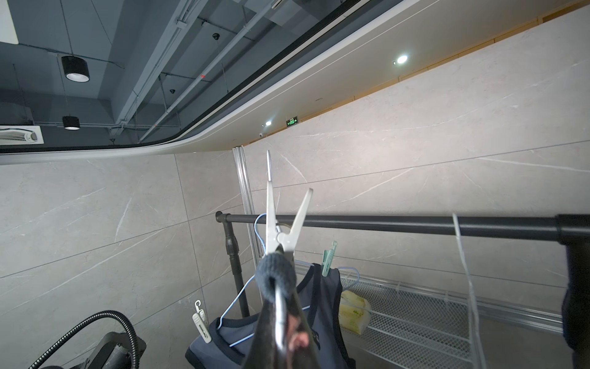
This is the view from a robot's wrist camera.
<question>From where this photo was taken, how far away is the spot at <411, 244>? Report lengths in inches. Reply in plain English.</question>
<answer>It's 22.1 in away.</answer>
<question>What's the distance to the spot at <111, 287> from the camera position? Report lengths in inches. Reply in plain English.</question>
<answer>That's 24.2 in.</answer>
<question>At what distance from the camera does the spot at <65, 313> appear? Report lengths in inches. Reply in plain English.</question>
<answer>I'd estimate 21.3 in.</answer>
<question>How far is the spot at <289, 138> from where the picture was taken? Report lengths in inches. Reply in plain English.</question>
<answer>I'd say 30.6 in.</answer>
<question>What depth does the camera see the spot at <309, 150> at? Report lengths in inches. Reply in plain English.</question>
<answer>Close to 28.7 in.</answer>
